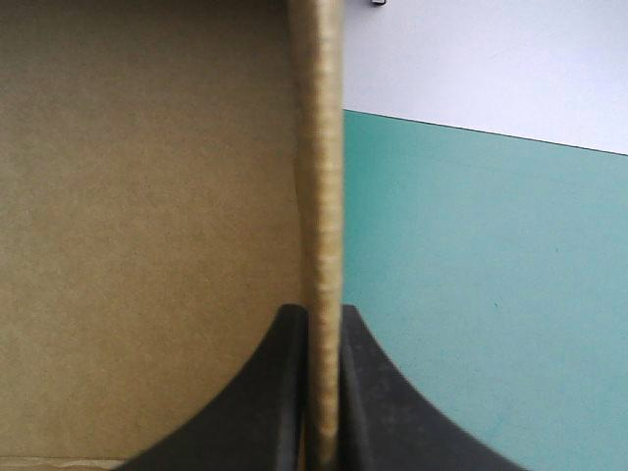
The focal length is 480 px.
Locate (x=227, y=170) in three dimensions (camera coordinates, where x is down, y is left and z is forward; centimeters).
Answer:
(-1.5, 3.0, 16.7)

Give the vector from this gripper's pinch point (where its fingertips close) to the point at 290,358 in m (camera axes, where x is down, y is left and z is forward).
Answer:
(-0.005, 0.005, -0.031)

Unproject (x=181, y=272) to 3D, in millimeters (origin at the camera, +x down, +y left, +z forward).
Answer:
(21, 47, 173)

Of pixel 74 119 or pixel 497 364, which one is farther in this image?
pixel 497 364

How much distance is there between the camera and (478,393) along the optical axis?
421 millimetres

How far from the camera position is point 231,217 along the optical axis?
17.0cm

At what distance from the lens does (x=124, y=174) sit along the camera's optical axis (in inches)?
6.65

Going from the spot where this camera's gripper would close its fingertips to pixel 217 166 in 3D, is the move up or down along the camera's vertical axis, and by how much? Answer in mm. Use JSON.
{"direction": "up", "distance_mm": 48}

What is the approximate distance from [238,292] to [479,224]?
0.390m

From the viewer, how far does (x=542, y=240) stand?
48.6 centimetres

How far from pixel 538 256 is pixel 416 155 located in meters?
0.171

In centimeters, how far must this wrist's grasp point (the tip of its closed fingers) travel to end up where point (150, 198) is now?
8.3

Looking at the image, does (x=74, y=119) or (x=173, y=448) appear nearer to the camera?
(x=173, y=448)

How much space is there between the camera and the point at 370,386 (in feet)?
0.270

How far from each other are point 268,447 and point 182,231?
0.117 m

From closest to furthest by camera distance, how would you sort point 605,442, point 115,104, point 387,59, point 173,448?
1. point 173,448
2. point 115,104
3. point 605,442
4. point 387,59

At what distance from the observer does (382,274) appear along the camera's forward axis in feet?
1.626

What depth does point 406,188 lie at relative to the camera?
54.3 centimetres

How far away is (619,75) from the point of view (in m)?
0.552

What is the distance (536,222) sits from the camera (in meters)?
0.498

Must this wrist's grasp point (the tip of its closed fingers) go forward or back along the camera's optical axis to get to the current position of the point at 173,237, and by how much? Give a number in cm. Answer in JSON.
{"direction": "forward", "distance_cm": 4.9}

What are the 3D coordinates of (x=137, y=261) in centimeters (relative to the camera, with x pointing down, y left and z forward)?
(1.7, 6.2, 17.4)

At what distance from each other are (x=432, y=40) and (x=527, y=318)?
35.9 centimetres

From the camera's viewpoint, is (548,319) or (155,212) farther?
(548,319)

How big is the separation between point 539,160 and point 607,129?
0.267 feet

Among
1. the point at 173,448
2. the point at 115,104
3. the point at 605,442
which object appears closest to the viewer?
the point at 173,448

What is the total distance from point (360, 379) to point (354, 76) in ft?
1.888
